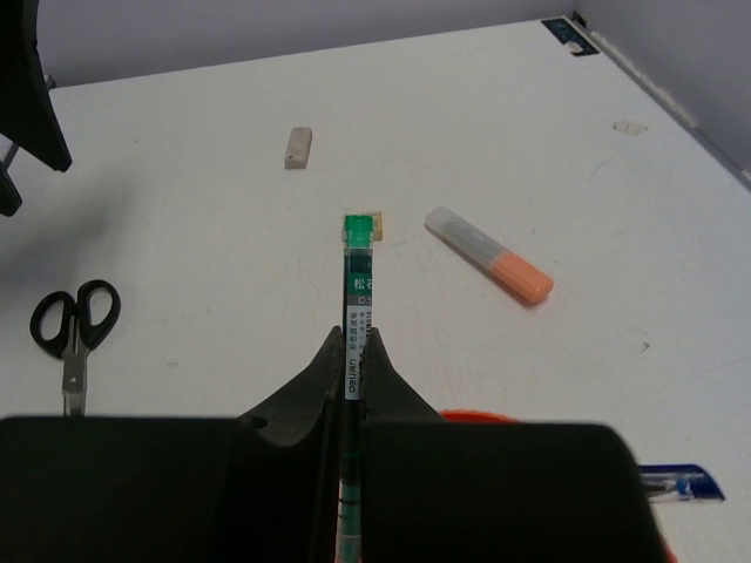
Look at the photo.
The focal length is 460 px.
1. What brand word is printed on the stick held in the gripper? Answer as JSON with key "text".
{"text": "deli"}
2. When you look at this picture and think about how far things are from the camera, which would you say is nearer, the thing @ <354, 283> or the white eraser @ <299, 146>?
The thing @ <354, 283>.
3. The white eraser @ <299, 146> and the thing @ <354, 283>: distance?
About 0.356 m.
4. How wide is the orange-capped marker @ <487, 251> from the gripper's point of view?
About 0.024 m.
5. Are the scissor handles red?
No, they're black.
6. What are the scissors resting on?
The scissors are on the white table.
